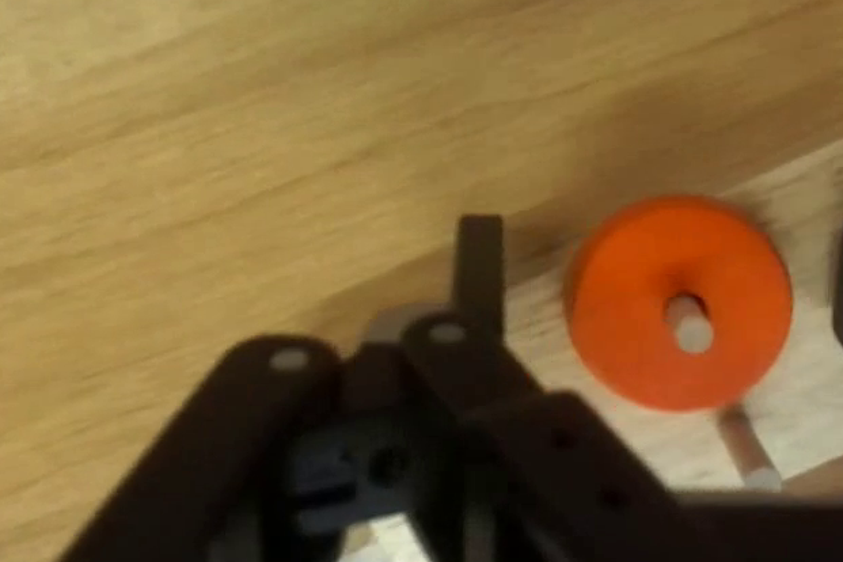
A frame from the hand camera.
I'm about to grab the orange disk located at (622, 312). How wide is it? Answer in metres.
About 0.036 metres
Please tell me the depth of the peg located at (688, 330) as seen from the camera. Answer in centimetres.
About 15.4 centimetres
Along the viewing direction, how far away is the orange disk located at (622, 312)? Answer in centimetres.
About 16.2 centimetres
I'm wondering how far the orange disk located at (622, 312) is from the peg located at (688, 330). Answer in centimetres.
About 1.2 centimetres
